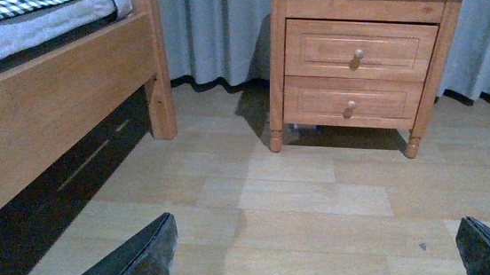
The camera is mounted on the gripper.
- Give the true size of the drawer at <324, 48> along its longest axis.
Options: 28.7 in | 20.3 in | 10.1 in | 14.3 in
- 14.3 in
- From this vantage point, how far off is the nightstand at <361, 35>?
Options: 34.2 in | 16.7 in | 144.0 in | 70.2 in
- 34.2 in
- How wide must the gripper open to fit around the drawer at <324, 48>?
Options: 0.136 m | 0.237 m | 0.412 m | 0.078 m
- 0.136 m
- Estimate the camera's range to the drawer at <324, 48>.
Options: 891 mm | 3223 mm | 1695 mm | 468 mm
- 891 mm
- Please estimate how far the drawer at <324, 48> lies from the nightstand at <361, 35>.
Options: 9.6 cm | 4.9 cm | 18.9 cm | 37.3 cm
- 9.6 cm
